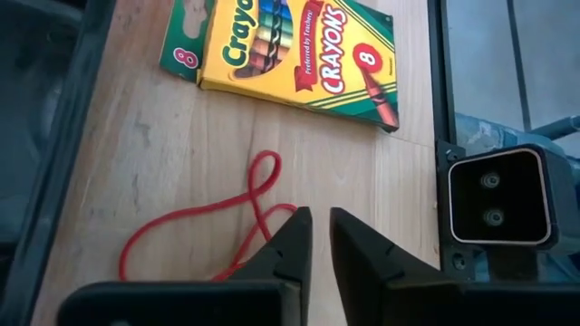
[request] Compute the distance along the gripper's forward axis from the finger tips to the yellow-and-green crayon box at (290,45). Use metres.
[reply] 0.051m.
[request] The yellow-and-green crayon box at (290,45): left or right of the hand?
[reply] Left.
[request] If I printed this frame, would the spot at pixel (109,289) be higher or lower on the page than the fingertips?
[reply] Lower.
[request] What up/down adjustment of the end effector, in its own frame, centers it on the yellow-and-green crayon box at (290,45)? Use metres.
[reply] Up 0.061m.
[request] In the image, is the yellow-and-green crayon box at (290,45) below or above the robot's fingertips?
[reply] Above.
